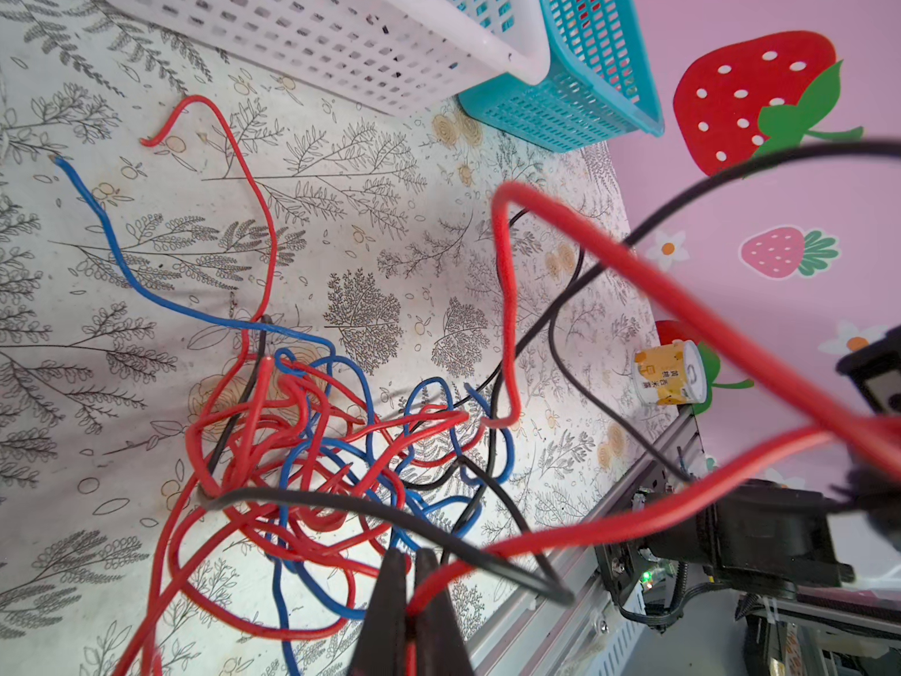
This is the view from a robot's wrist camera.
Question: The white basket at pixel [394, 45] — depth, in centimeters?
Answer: About 20.5 cm

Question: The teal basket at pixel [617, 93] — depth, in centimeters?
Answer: About 32.5 cm

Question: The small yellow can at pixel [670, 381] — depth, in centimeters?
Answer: About 47.9 cm

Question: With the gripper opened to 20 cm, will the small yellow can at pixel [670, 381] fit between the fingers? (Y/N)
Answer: Y

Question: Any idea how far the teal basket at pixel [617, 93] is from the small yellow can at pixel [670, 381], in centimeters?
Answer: About 32.1 cm

